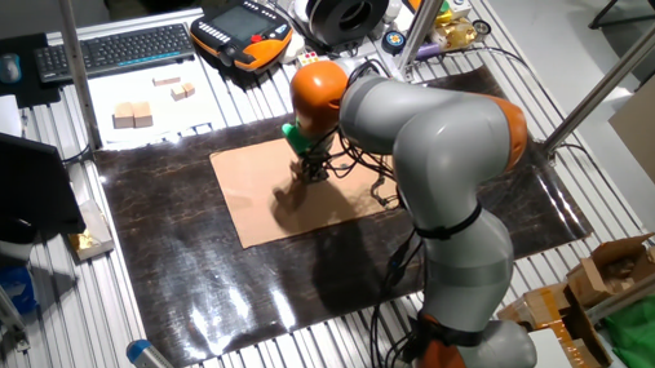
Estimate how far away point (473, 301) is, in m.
0.92
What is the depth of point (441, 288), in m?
0.94
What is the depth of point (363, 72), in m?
1.18
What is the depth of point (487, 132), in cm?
83.9
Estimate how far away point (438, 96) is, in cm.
96.0
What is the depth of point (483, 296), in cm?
91.3
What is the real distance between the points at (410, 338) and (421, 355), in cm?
4.5
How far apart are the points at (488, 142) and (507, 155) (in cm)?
4.5
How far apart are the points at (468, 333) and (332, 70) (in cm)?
56.7
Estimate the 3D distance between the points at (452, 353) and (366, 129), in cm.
39.7
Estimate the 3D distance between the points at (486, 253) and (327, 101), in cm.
44.2
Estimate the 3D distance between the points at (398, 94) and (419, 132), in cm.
16.3
